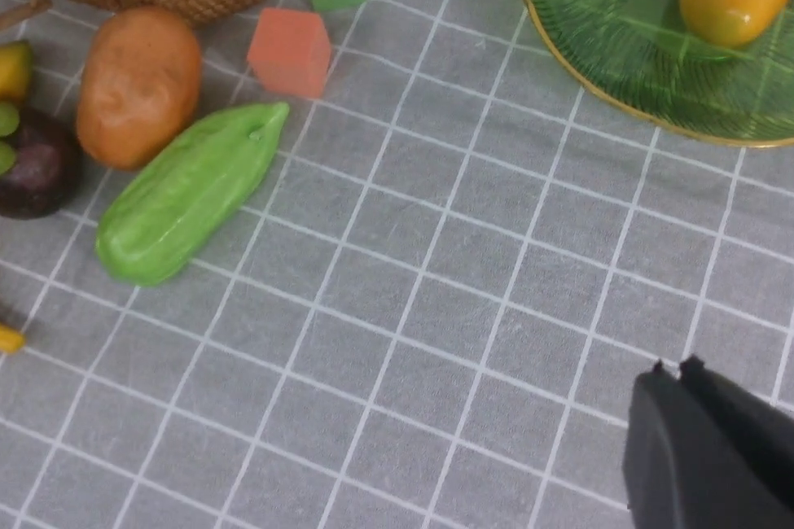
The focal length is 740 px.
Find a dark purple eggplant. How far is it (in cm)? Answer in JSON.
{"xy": [12, 149], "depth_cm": 38.5}
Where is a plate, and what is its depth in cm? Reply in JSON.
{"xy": [769, 94], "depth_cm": 42.3}
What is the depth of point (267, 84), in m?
0.436
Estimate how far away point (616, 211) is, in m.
0.410
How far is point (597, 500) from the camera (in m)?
0.364
